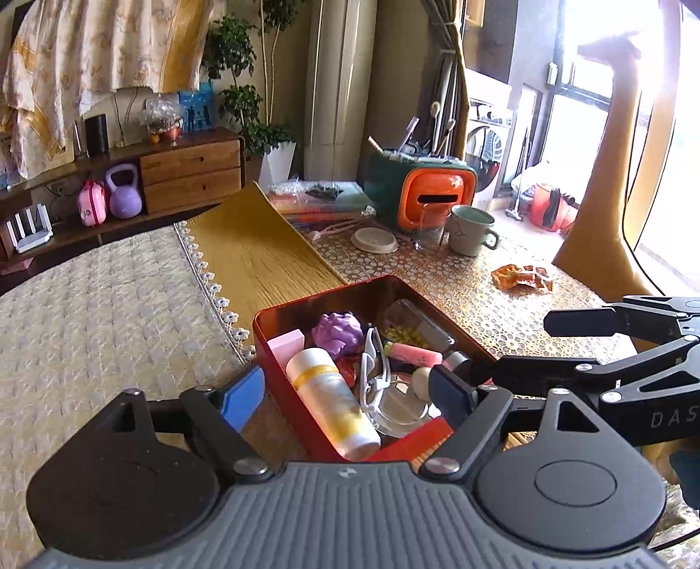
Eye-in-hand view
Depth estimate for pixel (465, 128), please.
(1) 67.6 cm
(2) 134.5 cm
(2) 134.5 cm
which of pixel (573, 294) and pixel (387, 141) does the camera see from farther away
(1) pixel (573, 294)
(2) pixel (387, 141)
(2) pixel (387, 141)
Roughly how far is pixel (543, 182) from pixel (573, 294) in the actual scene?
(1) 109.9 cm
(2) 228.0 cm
(2) 228.0 cm
